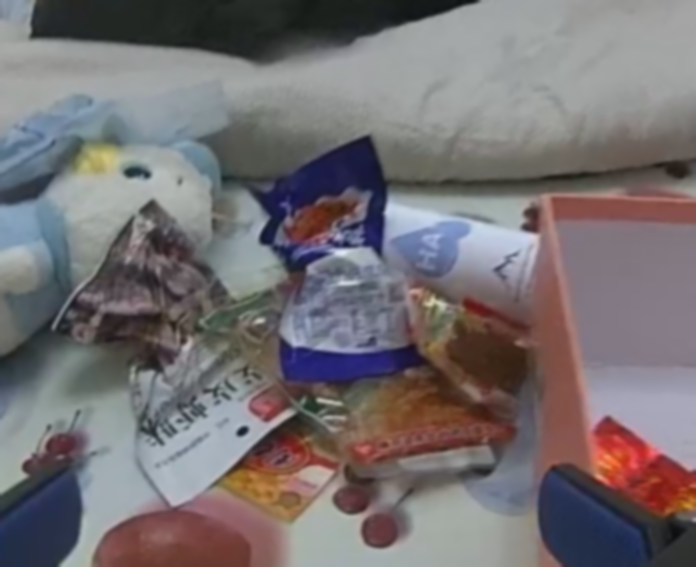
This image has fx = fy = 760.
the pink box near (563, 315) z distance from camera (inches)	12.2
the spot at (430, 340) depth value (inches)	16.4
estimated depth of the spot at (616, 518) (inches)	4.0
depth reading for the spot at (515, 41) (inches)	27.3
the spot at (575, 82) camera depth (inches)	24.7
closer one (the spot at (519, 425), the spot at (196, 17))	spot at (519, 425)
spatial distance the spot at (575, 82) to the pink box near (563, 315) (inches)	15.2
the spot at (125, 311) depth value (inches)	17.3
